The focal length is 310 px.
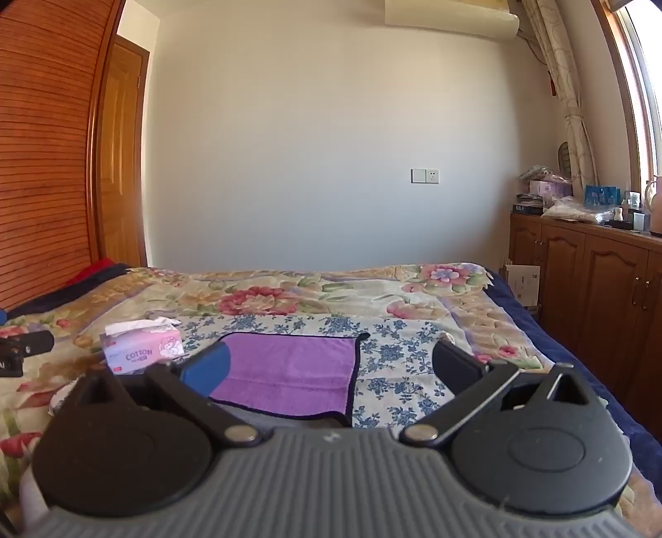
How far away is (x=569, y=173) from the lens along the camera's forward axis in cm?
139.1

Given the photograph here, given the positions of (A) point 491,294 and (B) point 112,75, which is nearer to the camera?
(A) point 491,294

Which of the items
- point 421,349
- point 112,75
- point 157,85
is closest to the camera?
point 421,349

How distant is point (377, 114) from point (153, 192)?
1.60 metres

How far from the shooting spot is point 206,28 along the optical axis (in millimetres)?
1548

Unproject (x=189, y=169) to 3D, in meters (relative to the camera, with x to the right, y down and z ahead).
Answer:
(-0.960, -0.683, 1.810)

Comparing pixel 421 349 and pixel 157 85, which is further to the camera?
pixel 157 85

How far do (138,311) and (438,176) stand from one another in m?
1.66

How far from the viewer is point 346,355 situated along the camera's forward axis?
0.53 metres

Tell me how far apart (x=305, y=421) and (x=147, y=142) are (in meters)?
2.25

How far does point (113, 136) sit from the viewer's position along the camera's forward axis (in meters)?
1.46

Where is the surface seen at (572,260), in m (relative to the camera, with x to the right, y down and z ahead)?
(1.062, -0.048, 1.052)

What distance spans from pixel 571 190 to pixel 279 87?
1.83m

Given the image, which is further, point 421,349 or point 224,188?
point 224,188

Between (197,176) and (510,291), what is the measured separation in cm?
188.0

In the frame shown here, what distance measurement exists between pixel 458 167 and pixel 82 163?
1919 mm

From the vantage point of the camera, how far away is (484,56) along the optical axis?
145.0 cm

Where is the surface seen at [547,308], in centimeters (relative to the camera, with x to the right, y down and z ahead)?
(108.2, 18.8, 126.3)

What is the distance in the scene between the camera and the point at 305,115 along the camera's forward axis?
1678mm

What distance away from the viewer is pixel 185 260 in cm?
197.0

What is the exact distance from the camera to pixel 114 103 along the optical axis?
139.6 cm

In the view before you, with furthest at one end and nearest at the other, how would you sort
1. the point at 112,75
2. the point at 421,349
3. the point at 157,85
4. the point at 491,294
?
the point at 157,85 > the point at 112,75 > the point at 491,294 > the point at 421,349

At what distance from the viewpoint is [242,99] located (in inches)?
65.92
